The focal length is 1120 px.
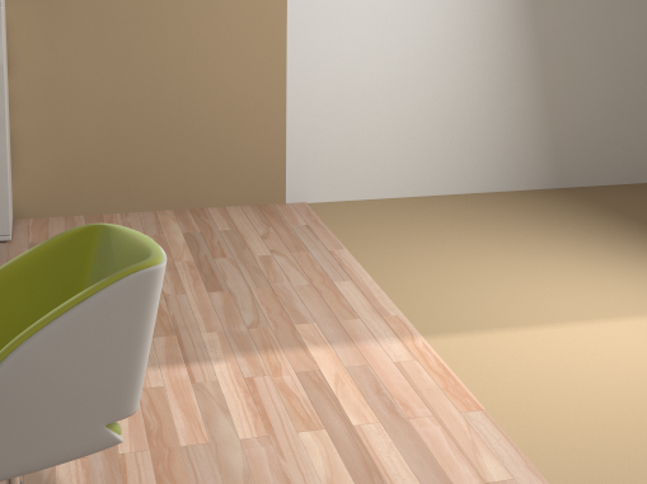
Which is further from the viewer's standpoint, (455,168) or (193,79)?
(455,168)

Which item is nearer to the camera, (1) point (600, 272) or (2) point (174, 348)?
(2) point (174, 348)

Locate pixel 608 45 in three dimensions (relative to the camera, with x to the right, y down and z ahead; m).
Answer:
(1.56, -1.07, 5.99)

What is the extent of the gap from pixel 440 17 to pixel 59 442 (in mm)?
3883

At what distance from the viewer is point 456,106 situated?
19.3ft

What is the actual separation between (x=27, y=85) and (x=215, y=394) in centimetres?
232

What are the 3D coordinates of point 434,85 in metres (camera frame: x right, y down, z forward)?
(0.58, -0.82, 5.82)

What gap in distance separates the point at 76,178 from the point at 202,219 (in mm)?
640

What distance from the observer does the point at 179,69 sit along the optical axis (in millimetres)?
5476

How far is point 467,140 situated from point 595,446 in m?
2.87

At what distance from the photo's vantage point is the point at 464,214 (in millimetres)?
5664

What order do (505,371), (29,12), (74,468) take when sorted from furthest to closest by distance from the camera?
(29,12), (505,371), (74,468)

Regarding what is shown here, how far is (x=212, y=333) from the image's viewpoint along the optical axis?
4141mm

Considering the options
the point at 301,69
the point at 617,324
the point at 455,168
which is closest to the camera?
the point at 617,324

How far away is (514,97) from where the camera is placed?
5948 mm

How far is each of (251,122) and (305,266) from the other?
1.09 metres

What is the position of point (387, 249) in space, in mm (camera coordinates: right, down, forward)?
(288, 32, 5097)

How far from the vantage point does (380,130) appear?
582cm

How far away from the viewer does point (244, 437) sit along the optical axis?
3.38 m

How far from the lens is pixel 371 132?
5811 mm

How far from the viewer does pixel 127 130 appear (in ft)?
18.1

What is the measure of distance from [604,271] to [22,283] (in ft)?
9.66
